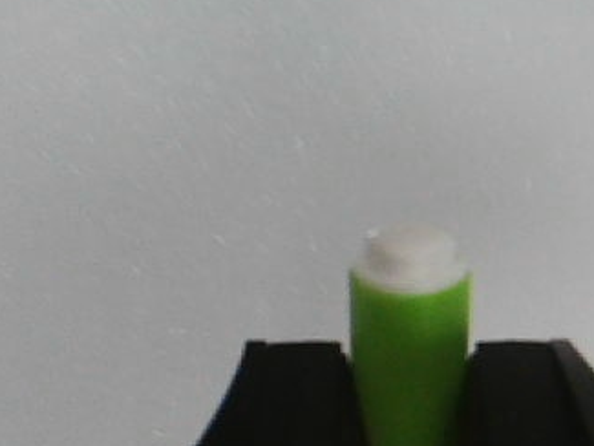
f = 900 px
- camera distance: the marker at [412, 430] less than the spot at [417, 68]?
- Yes.
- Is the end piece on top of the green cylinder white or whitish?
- Yes, it is
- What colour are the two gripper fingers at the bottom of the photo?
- The two gripper fingers are black.
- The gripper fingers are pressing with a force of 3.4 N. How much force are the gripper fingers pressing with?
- The gripper fingers are pressing with a force of 3.4 N.
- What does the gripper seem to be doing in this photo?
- Holding or grasping a marker-like cylinder
